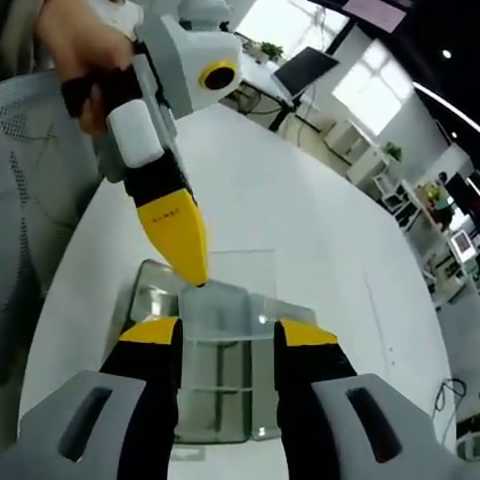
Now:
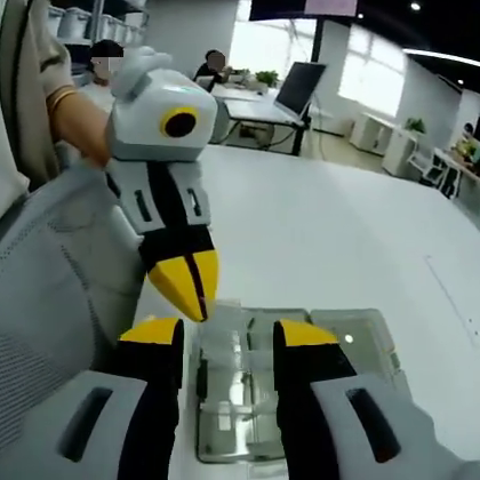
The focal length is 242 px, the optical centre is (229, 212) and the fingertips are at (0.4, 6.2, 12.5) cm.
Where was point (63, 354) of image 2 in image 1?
out of view
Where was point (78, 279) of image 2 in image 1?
[18, 195]
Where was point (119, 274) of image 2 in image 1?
[62, 201]
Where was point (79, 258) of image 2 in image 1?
[26, 172]
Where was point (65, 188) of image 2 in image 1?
[32, 88]
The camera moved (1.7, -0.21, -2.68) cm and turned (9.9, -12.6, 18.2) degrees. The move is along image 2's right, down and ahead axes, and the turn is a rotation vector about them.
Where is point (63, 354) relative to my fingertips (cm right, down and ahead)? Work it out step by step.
Match in image 1: out of view, so can't triangulate
Estimated depth ≈ 17.6 cm
Right of the camera ≈ -17.4 cm
Down from the camera ≈ 14.9 cm
Offset = (right, down, depth) - fingertips = (-17.4, 14.9, 17.6) - (0.4, 6.2, 12.5) = (-17.8, 8.7, 5.1) cm
Would the fingertips close on that exact spot? no
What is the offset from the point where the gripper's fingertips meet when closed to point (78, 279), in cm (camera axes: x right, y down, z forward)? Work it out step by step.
Match in image 1: (18, 195)
Lens distortion: too large to triangulate
Estimated depth ≈ 23.0 cm
Right of the camera ≈ -17.3 cm
Down from the camera ≈ 7.6 cm
Offset = (right, down, depth) - fingertips = (-17.3, 7.6, 23.0) - (0.4, 6.2, 12.5) = (-17.7, 1.4, 10.5) cm
Would the fingertips close on that exact spot? no
